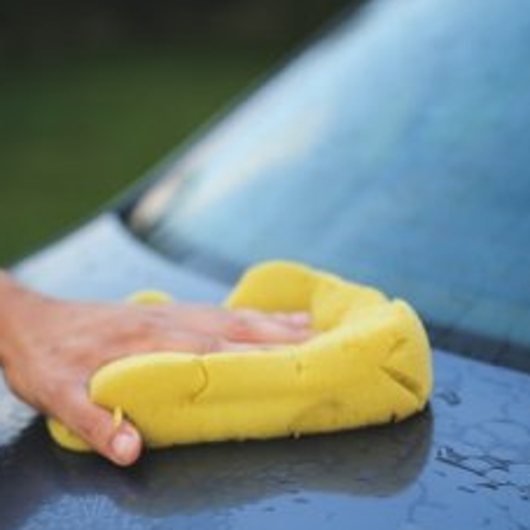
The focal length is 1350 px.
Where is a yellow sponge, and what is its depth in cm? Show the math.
Pixel: (274, 379)
Edges: (50, 421), (423, 337)
Size in the image = √((423 - 50)² + (421 - 337)²) = 382 px
True size ≈ 20.0 cm
Depth = focal length · true size / size in the image = 1350 · 20.0 / 382 = 70.7 cm
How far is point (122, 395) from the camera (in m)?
0.703
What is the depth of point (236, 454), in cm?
69.9
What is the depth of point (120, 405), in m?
0.703
